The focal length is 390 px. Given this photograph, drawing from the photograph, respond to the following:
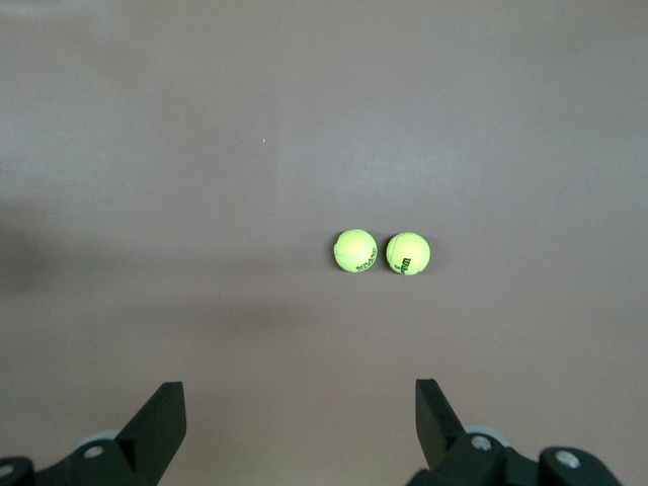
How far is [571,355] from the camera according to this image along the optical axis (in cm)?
67.2

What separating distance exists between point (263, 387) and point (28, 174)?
0.522 m

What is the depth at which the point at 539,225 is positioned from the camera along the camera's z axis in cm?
64.5

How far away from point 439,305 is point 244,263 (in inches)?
13.19

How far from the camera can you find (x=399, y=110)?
0.622 metres

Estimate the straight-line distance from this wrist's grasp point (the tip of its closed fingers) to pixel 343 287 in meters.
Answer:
0.494

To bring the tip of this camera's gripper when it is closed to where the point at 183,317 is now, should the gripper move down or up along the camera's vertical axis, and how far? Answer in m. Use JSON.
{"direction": "down", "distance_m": 0.063}

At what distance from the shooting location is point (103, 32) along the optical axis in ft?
1.988

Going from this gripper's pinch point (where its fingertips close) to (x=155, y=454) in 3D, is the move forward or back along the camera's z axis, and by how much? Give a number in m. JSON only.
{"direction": "back", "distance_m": 0.040}

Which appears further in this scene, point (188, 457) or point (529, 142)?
point (188, 457)

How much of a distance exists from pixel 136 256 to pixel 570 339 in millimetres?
751

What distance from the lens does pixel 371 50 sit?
0.611 meters

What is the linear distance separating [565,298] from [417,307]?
25.2 centimetres

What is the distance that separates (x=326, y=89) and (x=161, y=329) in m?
0.482

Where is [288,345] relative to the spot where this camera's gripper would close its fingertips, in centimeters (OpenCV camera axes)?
(-5.5, 11.3, 50.5)

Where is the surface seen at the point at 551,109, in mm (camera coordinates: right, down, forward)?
(360, -216, 623)

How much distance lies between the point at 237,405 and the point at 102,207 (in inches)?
15.94

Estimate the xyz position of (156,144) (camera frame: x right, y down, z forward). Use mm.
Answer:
(-274, -161, 627)

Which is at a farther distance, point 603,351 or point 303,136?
point 603,351

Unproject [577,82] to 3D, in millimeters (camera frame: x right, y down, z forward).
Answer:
(400, -258, 618)

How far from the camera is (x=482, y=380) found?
0.677m

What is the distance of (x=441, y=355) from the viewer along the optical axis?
26.44 inches

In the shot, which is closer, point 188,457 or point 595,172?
point 595,172

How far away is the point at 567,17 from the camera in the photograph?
60.7 cm

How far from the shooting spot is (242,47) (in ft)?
2.000
